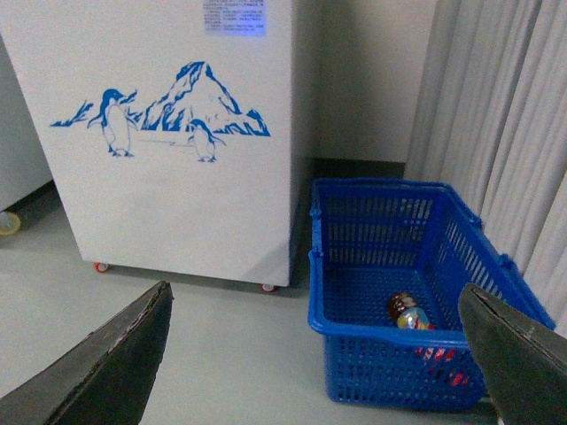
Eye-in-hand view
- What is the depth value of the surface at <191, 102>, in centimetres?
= 61.3
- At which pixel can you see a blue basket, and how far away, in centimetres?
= <390, 266>, 90.3cm
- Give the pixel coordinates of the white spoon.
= no white spoon in view
